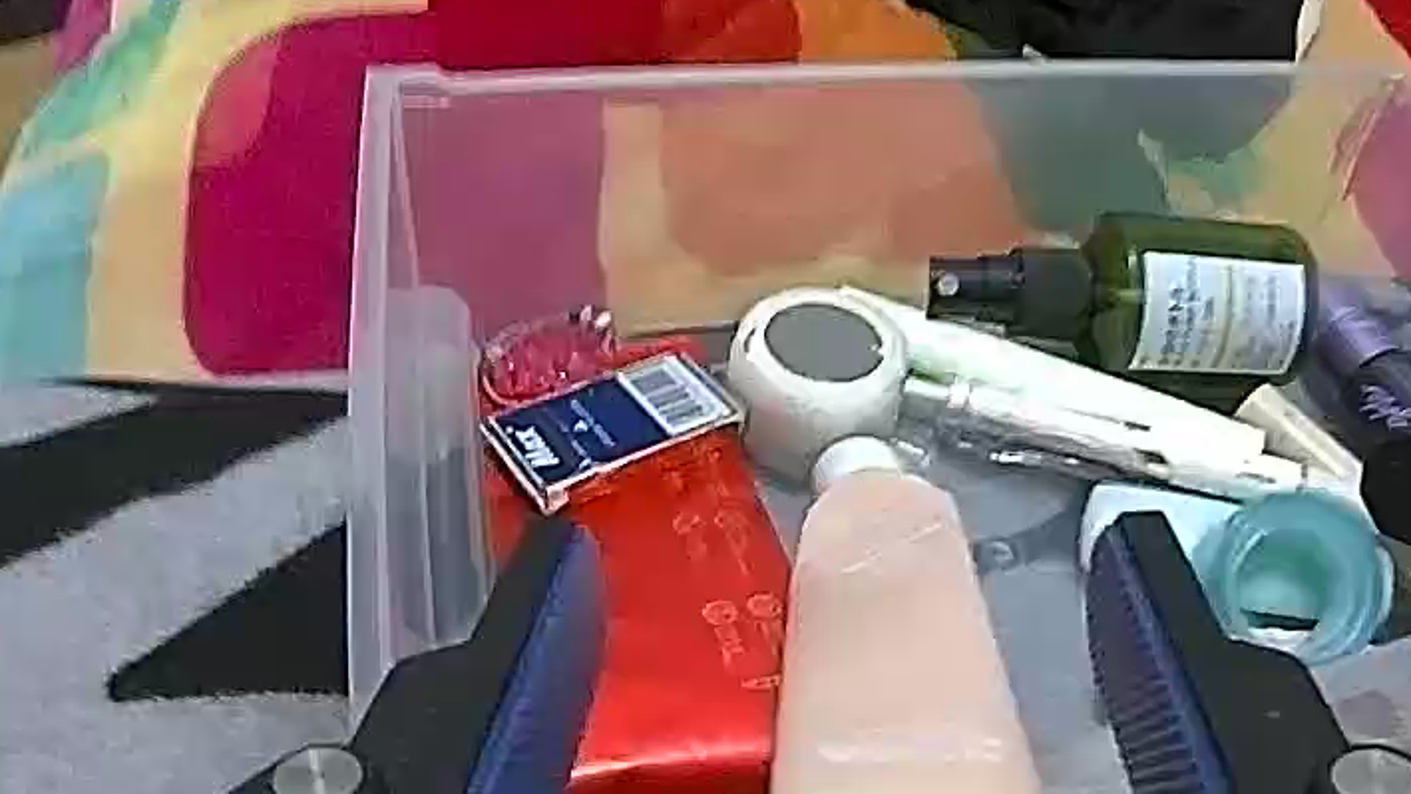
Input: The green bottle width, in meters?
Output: 0.037 metres.
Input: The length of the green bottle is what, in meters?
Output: 0.093 metres.
